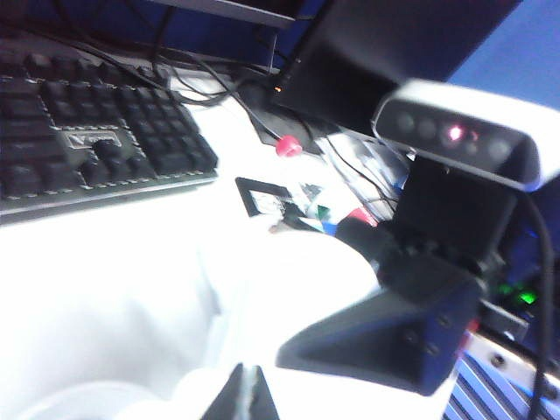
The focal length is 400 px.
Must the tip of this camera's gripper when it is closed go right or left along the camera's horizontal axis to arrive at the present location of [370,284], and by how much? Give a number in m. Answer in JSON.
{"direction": "right", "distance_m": 0.046}

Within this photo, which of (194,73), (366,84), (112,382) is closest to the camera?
(112,382)

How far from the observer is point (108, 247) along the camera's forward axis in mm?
310

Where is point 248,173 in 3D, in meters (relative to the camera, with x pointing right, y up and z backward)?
(-0.048, 0.047, -0.495)

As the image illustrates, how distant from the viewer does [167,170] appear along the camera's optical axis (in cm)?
35.1

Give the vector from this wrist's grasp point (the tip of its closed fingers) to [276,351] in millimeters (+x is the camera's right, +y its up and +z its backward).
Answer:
(5, -13, -49)

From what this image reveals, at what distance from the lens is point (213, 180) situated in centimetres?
39.9

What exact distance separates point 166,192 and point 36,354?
18.5cm

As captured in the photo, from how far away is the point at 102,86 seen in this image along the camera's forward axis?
0.350m

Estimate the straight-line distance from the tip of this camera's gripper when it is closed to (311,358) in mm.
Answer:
61

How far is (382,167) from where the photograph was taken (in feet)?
2.070

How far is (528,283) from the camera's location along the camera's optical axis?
243 millimetres

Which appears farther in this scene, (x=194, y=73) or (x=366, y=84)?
(x=366, y=84)

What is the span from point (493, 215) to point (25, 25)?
15.80 inches

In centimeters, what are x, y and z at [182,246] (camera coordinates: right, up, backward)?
(-9.4, -3.2, -35.5)

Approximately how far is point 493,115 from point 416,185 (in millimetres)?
59

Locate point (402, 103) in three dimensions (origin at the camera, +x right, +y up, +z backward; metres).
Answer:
(0.052, 0.048, -0.178)

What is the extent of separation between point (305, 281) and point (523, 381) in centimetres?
10.3

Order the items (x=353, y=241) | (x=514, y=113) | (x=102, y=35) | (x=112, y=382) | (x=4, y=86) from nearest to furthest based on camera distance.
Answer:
(x=514, y=113) < (x=353, y=241) < (x=112, y=382) < (x=4, y=86) < (x=102, y=35)

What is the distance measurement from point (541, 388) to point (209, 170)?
310mm

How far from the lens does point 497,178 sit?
6.34 inches

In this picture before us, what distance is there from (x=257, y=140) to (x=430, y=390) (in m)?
0.439

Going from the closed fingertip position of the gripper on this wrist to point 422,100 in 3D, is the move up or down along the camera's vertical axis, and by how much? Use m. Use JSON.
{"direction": "up", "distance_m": 0.086}

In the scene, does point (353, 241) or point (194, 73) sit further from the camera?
point (194, 73)

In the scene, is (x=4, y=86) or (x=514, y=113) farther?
(x=4, y=86)

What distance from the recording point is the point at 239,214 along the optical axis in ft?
1.415

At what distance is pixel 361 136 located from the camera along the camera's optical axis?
0.729 metres
